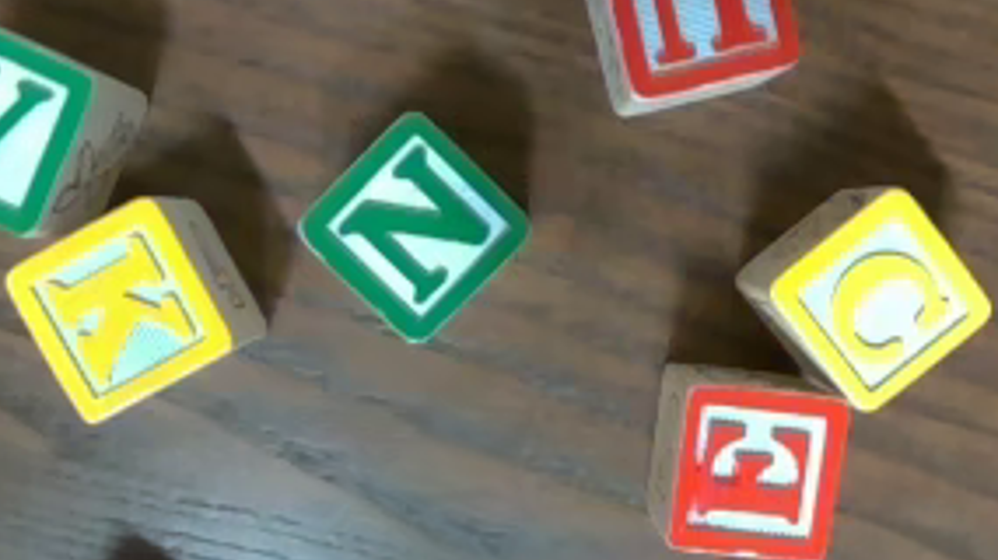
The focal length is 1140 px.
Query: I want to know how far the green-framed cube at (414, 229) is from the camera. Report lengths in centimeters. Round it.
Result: 19
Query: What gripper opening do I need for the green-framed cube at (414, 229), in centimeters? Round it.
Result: 3
